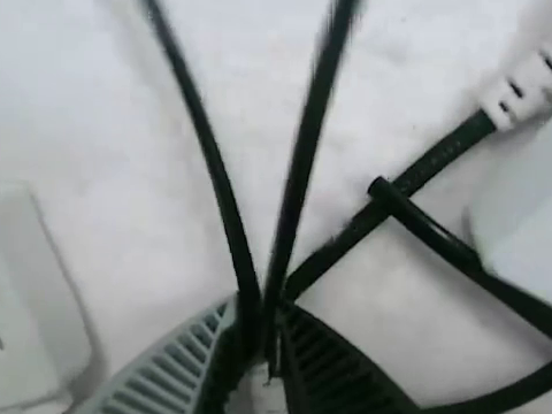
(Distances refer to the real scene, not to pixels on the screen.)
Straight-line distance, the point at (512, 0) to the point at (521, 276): 0.053 metres.
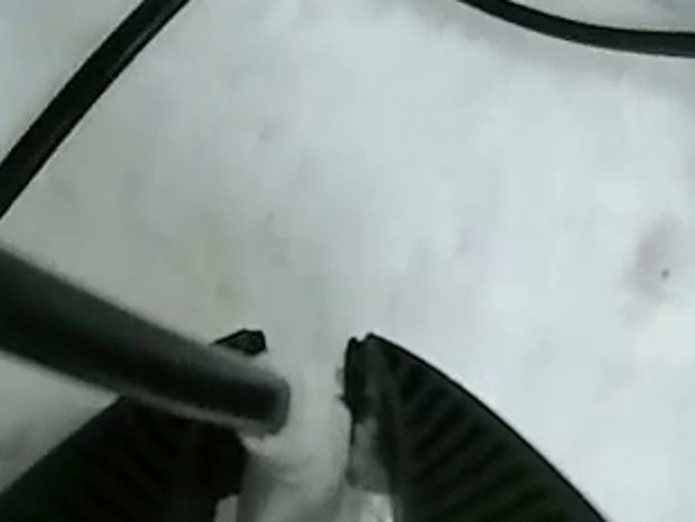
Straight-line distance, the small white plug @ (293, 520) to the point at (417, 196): 0.051 metres.
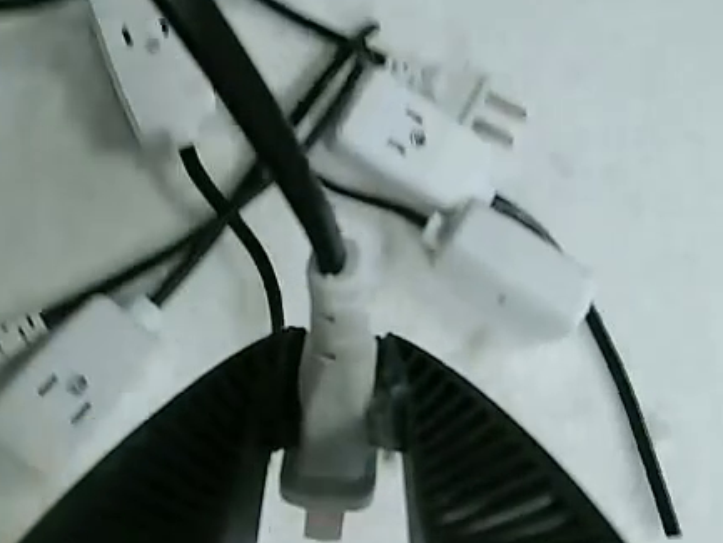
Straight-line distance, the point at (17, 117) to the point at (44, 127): 0.009 metres.
